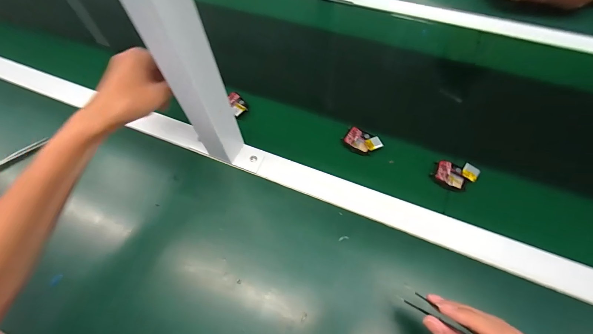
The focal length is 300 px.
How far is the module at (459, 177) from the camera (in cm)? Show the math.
Edges: (433, 175), (479, 175)
Real size ≈ 6.4 cm
Size in pixels = 479 - 433 = 46 px
Depth = focal length × real size / size in pixels = 300 × 6.4 / 46 = 41.7 cm
